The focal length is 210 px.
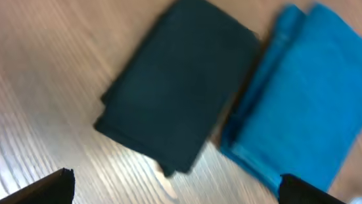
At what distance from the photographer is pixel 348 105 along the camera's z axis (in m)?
0.35

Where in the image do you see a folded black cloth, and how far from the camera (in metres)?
(178, 93), 0.285 metres

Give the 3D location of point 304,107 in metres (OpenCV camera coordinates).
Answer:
(0.185, 0.008, 0.323)

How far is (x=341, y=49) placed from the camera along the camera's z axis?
344 millimetres

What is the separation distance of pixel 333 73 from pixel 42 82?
1.398ft

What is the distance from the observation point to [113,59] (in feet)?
0.98

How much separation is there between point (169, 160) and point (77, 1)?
0.25 metres

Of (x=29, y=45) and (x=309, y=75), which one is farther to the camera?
(x=309, y=75)

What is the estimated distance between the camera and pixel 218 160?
0.34 metres

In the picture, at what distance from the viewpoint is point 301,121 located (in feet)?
1.05

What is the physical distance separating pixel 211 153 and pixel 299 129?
0.443ft

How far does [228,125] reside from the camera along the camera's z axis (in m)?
0.33

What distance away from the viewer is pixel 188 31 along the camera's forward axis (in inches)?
11.55

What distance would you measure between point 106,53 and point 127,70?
5.4cm

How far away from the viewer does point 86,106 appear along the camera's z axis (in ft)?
0.94

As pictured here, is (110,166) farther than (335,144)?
No

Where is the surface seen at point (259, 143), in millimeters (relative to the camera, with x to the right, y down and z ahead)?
(108, 58, 297)
